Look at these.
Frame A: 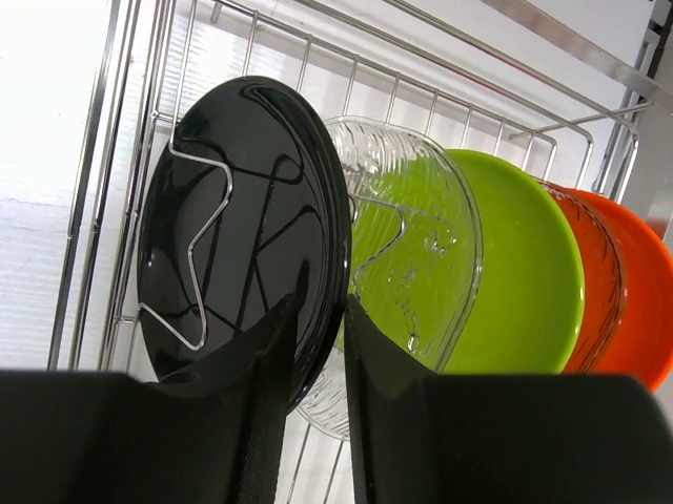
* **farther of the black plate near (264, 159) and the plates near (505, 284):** the plates
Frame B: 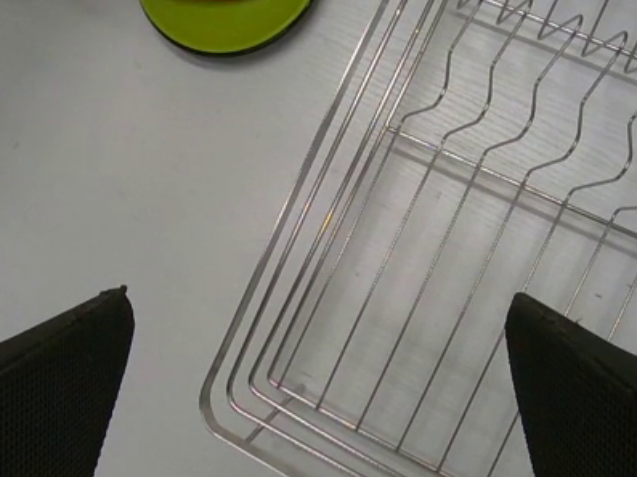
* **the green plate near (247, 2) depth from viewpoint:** 18.7 inches
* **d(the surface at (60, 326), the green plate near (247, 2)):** 16.1 inches
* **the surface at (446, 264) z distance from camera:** 17.3 inches
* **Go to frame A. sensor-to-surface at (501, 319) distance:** 8.2 inches
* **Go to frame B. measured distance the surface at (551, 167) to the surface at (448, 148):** 2.8 inches
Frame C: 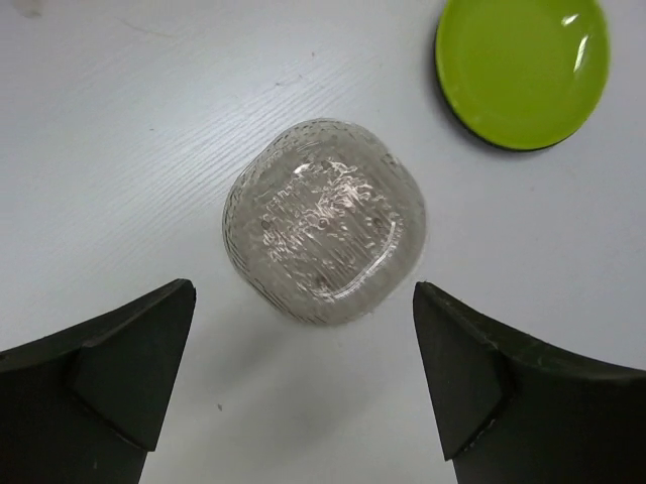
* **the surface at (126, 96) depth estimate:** 11.5 inches
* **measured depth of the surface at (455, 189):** 13.1 inches
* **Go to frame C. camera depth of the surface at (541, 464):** 2.7 inches
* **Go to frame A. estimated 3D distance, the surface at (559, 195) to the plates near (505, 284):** 2.1 inches
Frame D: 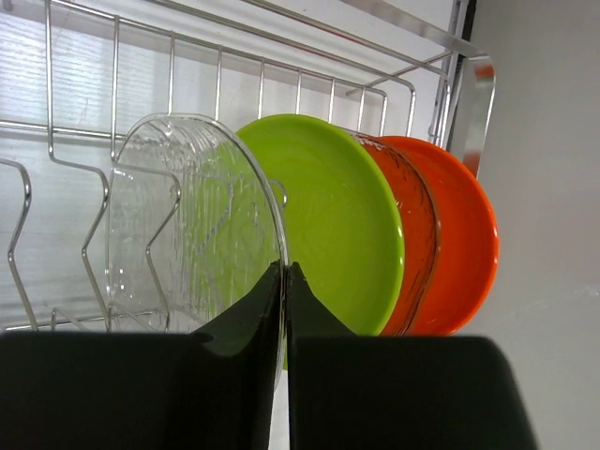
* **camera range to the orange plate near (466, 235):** 9.2 inches
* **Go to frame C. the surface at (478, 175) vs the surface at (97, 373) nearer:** the surface at (97, 373)
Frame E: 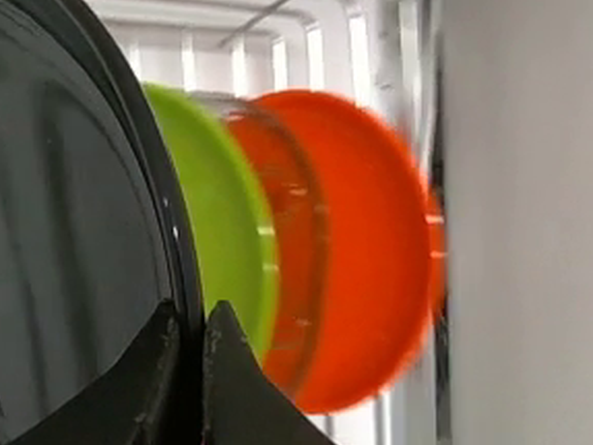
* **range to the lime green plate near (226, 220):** 12.0 inches
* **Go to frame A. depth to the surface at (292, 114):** 5.8 inches
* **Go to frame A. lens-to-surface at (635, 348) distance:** 9.1 inches
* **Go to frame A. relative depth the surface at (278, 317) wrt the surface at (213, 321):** -2.6 inches
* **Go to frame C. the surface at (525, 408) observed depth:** 2.7 inches
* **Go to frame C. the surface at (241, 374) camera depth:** 12.5 inches
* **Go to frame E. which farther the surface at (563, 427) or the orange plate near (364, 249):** the surface at (563, 427)
